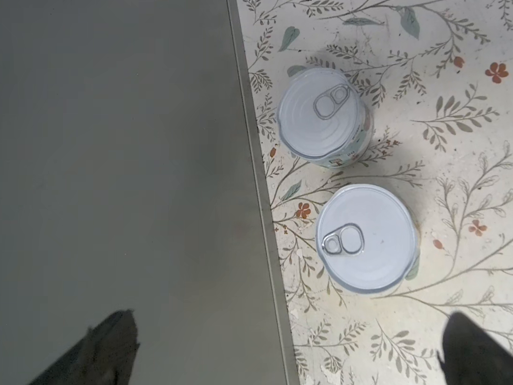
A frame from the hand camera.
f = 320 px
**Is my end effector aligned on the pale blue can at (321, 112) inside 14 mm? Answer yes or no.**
no

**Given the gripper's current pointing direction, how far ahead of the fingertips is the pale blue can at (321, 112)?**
Looking down the gripper's axis, the fingertips are behind the pale blue can at (321, 112) by 193 mm.

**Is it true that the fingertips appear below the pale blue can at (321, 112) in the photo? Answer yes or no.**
Yes.

